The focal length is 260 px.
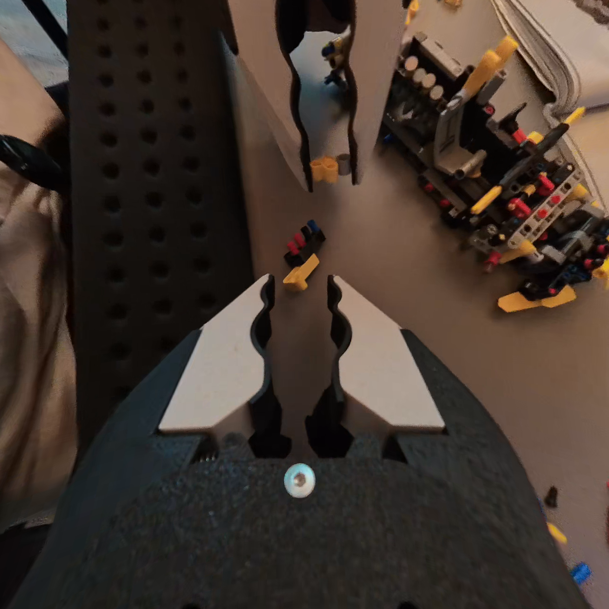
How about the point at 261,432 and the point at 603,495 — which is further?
the point at 603,495

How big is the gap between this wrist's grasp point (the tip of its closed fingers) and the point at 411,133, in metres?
0.144

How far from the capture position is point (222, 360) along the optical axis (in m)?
0.081

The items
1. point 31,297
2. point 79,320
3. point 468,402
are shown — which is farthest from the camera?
point 31,297

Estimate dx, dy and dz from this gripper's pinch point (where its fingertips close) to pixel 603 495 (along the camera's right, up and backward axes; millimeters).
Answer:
(200, -142, -17)

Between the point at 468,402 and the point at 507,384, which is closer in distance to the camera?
the point at 468,402

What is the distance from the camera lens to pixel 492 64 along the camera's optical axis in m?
0.137

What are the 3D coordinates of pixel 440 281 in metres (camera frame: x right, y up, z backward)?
(0.097, 0.016, -0.184)

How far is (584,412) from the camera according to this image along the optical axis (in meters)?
0.178

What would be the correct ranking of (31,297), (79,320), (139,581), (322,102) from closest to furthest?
(139,581)
(79,320)
(31,297)
(322,102)

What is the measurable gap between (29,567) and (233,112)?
320 millimetres

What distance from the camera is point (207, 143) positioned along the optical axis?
162 millimetres

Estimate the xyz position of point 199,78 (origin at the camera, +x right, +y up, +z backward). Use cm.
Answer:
(-7.0, 14.9, -16.9)

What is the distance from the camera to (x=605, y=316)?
192 mm

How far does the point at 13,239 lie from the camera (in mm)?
164

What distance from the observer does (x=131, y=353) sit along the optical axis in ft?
0.450

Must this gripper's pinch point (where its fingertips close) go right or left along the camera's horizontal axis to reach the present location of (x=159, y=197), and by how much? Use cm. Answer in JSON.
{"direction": "left", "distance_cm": 8.6}

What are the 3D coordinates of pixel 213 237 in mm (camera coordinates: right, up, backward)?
(-54, 40, -153)

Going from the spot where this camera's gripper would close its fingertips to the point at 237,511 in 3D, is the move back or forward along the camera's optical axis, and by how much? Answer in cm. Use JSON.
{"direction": "back", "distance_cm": 10.7}

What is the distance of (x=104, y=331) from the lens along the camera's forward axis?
5.42 inches

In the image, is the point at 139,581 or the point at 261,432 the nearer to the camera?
the point at 139,581

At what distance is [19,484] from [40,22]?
597 mm

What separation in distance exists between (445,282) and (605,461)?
0.160m

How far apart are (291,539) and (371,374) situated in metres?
0.044

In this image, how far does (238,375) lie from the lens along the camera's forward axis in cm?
7.6

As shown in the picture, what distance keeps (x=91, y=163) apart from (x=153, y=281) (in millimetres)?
82

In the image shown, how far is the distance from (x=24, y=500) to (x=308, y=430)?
0.238 meters
